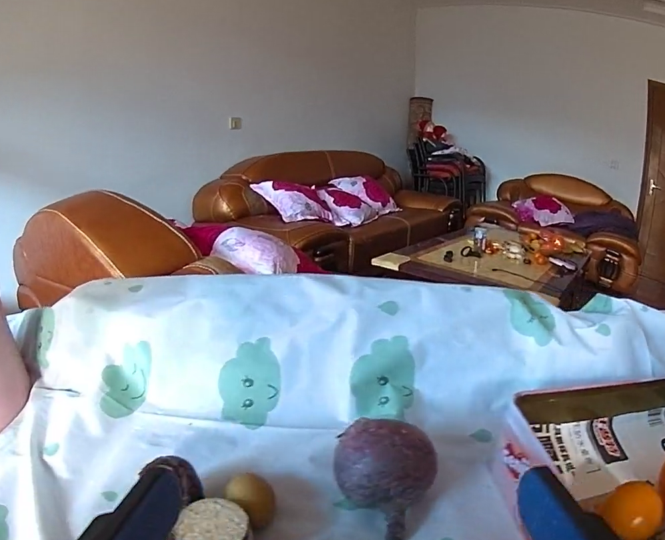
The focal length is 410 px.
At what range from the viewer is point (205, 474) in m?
0.199

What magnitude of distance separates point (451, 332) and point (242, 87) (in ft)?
9.449

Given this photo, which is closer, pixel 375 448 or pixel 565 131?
pixel 375 448

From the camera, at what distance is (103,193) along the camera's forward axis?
1209 mm

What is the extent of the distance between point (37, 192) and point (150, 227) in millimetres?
1252

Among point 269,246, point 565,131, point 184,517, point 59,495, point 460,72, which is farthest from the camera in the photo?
point 460,72

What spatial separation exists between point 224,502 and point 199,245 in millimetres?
1263

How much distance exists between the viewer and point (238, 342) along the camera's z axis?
0.280 meters

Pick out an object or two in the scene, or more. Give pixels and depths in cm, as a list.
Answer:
- pink tin (626, 395): 21.3 cm
- round purple fruit (384, 475): 16.1 cm

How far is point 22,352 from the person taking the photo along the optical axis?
0.299 m

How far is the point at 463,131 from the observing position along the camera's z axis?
4203 millimetres

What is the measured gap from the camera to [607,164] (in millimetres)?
3358

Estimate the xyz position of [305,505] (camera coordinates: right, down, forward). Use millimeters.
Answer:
(-15, 117, 180)

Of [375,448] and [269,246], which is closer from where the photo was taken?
[375,448]

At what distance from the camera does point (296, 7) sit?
9.464 ft

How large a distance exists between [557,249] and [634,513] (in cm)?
205.4

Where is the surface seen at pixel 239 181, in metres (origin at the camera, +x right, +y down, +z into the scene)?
(-0.590, -0.579, 2.533)

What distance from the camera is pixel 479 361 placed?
260 millimetres
